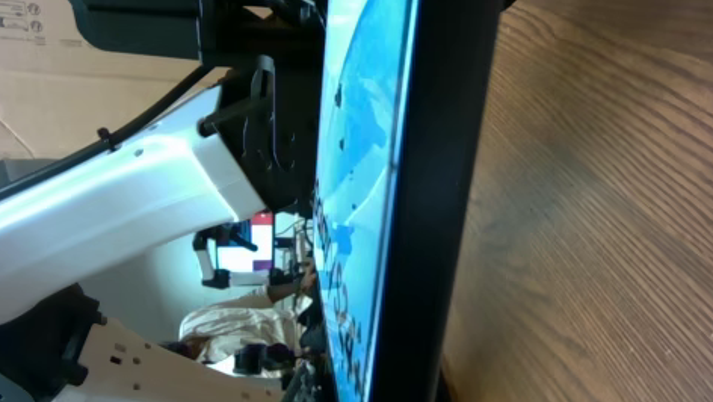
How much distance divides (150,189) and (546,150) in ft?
0.819

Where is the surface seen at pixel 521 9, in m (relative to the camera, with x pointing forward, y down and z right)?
(0.375, -0.145, 0.126)

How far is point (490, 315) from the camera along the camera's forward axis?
40.7cm

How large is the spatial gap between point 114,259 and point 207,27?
0.136 meters

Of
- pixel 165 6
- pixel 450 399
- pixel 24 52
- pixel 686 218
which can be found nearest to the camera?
pixel 165 6

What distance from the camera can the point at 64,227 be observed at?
0.806 feet

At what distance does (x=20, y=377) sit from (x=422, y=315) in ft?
1.049

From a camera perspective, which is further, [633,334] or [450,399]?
[450,399]

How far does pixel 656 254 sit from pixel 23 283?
32.6 cm

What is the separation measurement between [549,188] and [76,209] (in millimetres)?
282

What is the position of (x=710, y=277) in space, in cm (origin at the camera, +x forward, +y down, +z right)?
(20.5, 3.2, 15.0)

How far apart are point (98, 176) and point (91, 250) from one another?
46 millimetres

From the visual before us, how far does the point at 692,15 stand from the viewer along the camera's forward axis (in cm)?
22.0

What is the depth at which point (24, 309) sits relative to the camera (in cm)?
27.0

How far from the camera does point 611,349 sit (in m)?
0.263

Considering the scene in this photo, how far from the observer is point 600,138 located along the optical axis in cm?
27.9

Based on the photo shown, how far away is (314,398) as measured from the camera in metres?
0.077

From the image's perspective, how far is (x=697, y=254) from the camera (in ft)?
0.696

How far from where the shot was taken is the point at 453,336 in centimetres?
48.5

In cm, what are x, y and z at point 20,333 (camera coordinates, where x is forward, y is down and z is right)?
(29.1, 8.0, -20.2)

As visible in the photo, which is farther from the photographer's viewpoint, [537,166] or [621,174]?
[537,166]

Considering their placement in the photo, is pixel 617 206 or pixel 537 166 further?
pixel 537 166

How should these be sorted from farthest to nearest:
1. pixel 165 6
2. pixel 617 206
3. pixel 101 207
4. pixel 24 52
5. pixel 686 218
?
pixel 24 52 → pixel 617 206 → pixel 101 207 → pixel 686 218 → pixel 165 6
